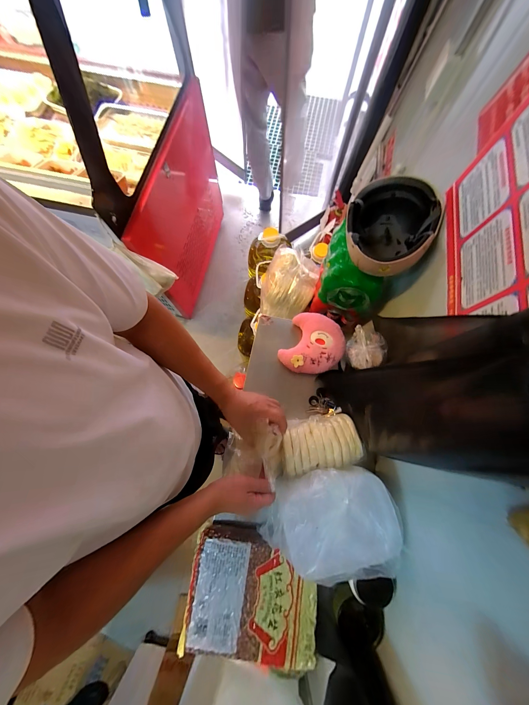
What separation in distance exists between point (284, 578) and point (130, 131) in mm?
1675

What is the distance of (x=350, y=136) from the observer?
152.9 centimetres

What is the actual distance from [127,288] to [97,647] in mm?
2028

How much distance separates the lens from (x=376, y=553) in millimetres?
441

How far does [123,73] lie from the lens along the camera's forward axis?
4.329ft

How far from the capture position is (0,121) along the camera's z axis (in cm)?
107.9

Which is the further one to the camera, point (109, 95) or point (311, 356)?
point (109, 95)

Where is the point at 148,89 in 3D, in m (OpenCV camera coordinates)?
(-0.628, -1.420, 1.280)

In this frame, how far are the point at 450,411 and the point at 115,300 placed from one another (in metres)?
0.456

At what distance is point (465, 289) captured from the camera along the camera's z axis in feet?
1.466

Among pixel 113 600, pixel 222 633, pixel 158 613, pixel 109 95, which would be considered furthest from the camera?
pixel 158 613

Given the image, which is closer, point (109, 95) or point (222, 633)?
point (222, 633)

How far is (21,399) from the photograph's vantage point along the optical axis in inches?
7.24

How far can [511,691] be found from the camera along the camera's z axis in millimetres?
267

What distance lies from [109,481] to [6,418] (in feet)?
0.420

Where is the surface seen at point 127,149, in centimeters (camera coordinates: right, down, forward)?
(-59.5, -88.0, 102.9)

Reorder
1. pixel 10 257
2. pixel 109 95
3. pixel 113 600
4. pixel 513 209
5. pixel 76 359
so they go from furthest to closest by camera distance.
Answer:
pixel 109 95, pixel 513 209, pixel 113 600, pixel 76 359, pixel 10 257

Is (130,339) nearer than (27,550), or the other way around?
(27,550)

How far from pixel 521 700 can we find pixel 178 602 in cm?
150.8

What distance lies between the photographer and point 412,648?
42.5 centimetres

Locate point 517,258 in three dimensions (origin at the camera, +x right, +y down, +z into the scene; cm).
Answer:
(38.3, -14.2, 35.9)

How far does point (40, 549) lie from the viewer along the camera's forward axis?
8.23 inches

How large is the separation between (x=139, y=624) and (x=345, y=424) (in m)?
1.602
